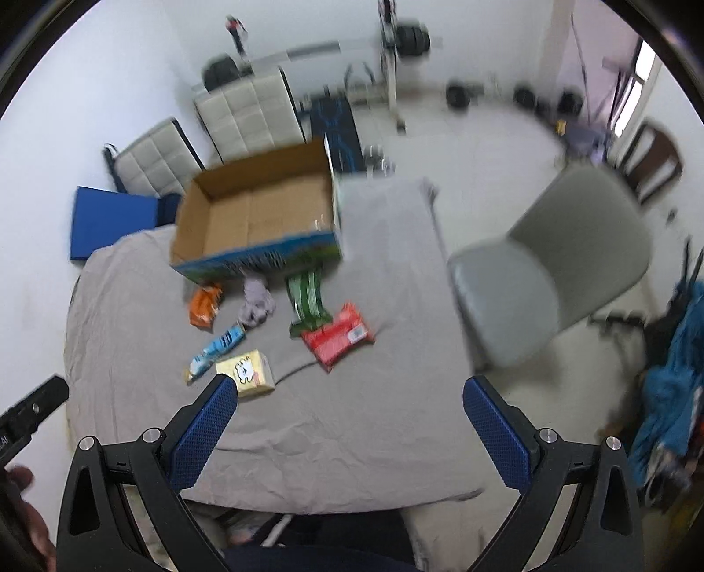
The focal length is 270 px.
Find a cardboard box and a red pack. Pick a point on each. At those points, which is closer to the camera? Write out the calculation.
Cardboard box: pixel (265, 211), depth ≈ 63.1 cm
Red pack: pixel (348, 330), depth ≈ 48.5 cm
Compare the depths: 48.5 < 63.1
Closer: red pack
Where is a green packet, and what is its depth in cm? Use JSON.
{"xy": [304, 287], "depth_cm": 53.0}
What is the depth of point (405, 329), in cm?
50.7
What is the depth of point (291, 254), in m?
0.522
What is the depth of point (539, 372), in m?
1.081
